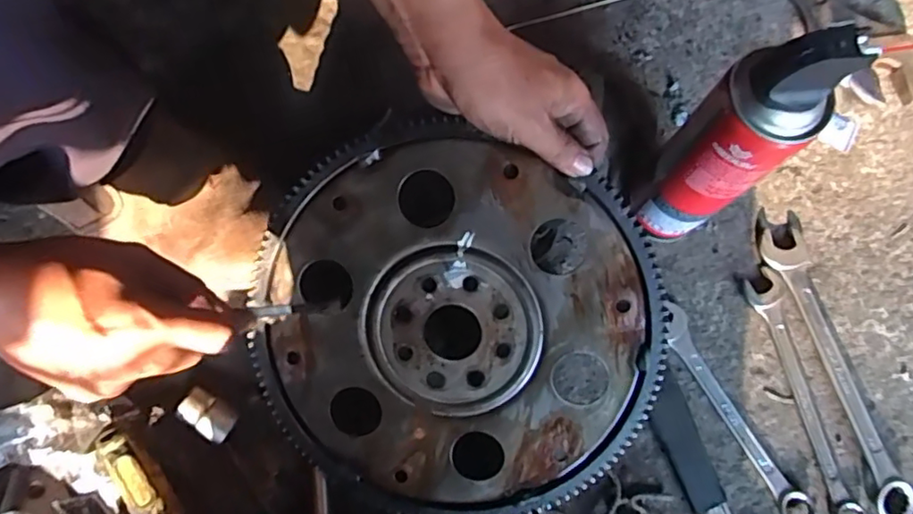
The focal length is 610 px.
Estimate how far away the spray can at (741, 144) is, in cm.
42.2
